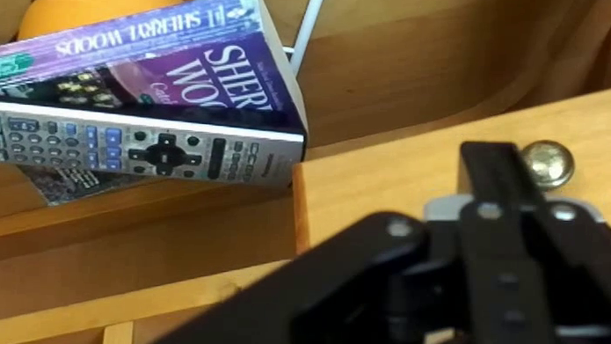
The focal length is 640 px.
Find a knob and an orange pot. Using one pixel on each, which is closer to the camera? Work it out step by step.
Knob: pixel (548, 164), depth ≈ 25.2 cm
Orange pot: pixel (97, 4), depth ≈ 36.9 cm
Comparison: 25.2 < 36.9
Answer: knob
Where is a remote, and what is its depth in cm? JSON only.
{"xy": [108, 140], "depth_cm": 34.3}
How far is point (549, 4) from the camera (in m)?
0.455
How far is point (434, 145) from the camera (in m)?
0.281
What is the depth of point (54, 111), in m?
0.330
